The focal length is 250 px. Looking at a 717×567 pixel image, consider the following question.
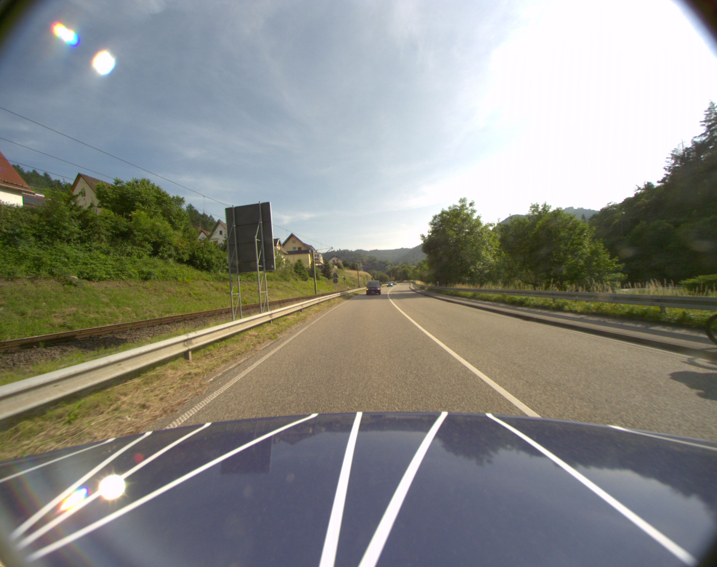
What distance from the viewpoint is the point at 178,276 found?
74.6 ft

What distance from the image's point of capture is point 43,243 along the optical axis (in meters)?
15.7

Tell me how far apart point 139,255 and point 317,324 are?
2002 cm

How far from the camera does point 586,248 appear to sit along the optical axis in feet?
98.4

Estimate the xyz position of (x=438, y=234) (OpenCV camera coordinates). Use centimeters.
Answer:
(987, -646, 3174)

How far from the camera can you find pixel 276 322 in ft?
32.0

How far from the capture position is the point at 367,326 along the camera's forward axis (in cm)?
991

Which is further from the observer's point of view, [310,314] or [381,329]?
[310,314]

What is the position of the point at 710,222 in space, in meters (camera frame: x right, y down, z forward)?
(73.21, -13.29, 52.52)

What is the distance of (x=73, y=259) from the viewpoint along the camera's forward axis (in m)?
16.2

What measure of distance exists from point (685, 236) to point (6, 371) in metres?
96.0

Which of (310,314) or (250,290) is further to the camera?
(250,290)

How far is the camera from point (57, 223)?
15.6 m

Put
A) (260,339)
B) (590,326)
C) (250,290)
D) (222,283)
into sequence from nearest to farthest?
(260,339) < (590,326) < (222,283) < (250,290)

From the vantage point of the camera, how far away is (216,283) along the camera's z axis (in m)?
27.0

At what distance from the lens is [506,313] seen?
11.7 m

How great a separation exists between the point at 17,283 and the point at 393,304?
21.5 meters

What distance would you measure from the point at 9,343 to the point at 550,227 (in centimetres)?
4576

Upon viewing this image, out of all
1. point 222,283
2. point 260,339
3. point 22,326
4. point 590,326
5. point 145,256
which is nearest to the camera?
point 260,339

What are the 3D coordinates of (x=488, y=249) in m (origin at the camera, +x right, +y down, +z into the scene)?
(15.48, -4.38, 30.32)

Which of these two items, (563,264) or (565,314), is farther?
(563,264)

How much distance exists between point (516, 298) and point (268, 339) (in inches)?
506

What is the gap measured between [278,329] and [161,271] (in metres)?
19.4
